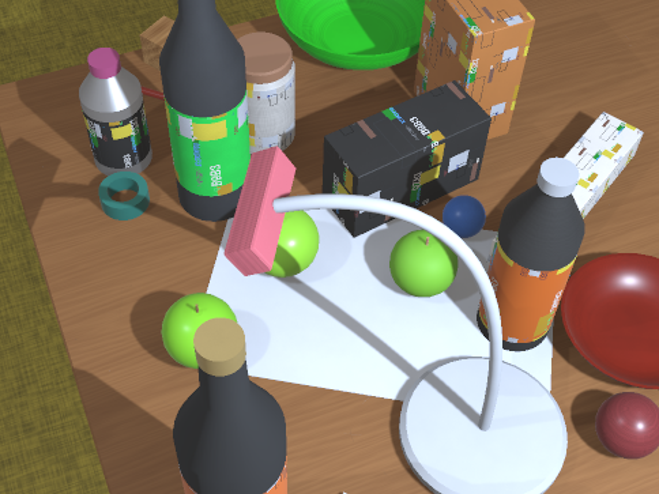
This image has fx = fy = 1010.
(1) Range to the jar at pixel (270, 90)? Use cm. Number only.
Solution: 99.4
(2) Please give distance of the surface at (417, 86) from the surface at (534, 493). Use cm. Number only.
Solution: 48.3
(3) Give the depth of the bowl at pixel (354, 6) relative to the camera. Use cm. Number only.
Solution: 121.7
(4) Which is at less depth: the surface at (549, 395) or the surface at (309, 125)?
Solution: surface at (549, 395)
(5) Give me the range from the camera to the box at pixel (474, 40). Use cm. Number only.
Solution: 96.3
(6) If I'm looking through this camera, how far away is the surface at (417, 86)? Use cm. Number only.
Solution: 112.5
(7) Tell me how far into the scene the surface at (534, 493) sits, measured from the camera. Use cm. Number only.
Solution: 83.9
(8) Depth ordering question: the surface at (534, 72) in front of the surface at (400, 136) relative to the camera? True or false?
Solution: false
